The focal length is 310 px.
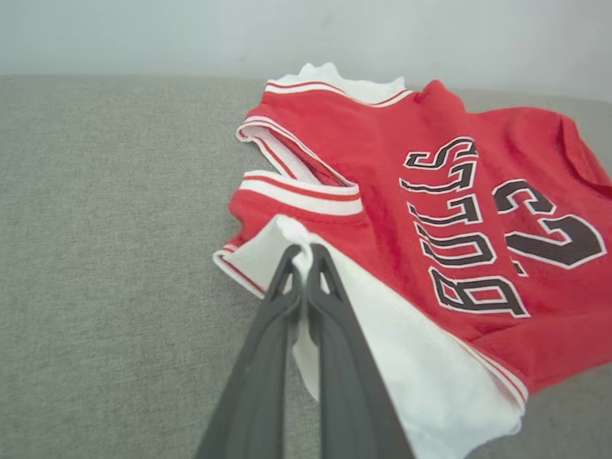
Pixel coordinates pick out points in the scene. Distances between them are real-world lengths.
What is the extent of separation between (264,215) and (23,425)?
0.462 ft

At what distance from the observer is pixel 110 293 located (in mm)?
162

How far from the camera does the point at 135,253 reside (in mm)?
176

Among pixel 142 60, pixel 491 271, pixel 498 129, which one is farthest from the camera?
pixel 142 60

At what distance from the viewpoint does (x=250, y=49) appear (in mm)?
432

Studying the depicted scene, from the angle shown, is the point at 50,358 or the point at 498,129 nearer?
the point at 50,358

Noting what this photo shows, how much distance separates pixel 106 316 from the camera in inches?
6.16

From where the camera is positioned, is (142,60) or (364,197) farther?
(142,60)

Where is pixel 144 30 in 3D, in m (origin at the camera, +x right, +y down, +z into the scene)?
(-0.206, -0.254, 0.379)

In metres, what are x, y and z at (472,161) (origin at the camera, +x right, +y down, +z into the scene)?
(0.129, -0.053, 0.242)

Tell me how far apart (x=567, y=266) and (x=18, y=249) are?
342 millimetres

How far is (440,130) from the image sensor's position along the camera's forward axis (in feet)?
0.89

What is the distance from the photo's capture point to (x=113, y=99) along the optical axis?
25.1 centimetres

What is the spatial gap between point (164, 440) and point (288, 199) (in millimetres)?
125

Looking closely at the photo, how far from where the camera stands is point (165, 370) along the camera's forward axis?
0.15 metres

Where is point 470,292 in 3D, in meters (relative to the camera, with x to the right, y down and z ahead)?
(0.100, 0.039, 0.192)

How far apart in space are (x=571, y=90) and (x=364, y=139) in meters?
0.70

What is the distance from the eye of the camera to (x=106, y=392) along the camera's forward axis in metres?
0.14

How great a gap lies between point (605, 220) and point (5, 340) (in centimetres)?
39.8

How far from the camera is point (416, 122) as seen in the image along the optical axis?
284 mm

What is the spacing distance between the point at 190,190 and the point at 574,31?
720 millimetres

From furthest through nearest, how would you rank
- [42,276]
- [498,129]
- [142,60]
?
[142,60]
[498,129]
[42,276]

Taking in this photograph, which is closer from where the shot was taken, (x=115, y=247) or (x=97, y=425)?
(x=97, y=425)
